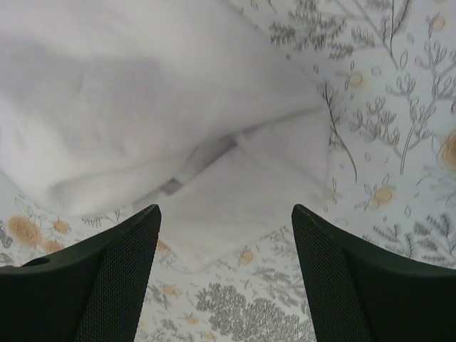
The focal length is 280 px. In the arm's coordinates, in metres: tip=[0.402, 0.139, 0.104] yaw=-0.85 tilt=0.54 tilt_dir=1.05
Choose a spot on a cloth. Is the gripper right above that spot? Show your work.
Cloth: at (194, 55)
Where the gripper would land: (245, 164)
Offset right in the image ≈ -0.038 m
Offset up in the image ≈ 0.079 m
Image right, in the arm's axes = (cos(yaw), sin(yaw)) = (cos(-0.85), sin(-0.85)) = (0.660, -0.751)
Image up, in the arm's axes = (-sin(yaw), cos(yaw)) = (0.751, 0.660)
Move = offset right × image right + offset up × image up = -0.038 × (0.660, -0.751) + 0.079 × (0.751, 0.660) = (0.034, 0.081) m
Goal = tip + move = (0.402, 0.139) + (0.034, 0.081) = (0.436, 0.220) m
Length of the move = √(0.034² + 0.081²) = 0.088 m
Lined up (within 0.02 m)? 0.088 ≥ 0.02, so no
